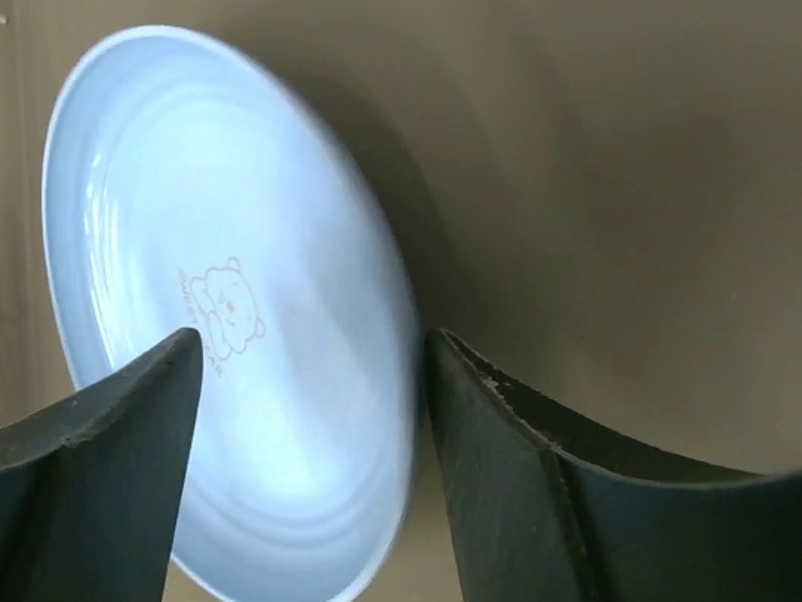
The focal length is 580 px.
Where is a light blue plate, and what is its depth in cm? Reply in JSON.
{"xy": [206, 208], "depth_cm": 21.1}
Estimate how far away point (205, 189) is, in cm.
20.9
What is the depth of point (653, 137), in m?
0.13
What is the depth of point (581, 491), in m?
0.06
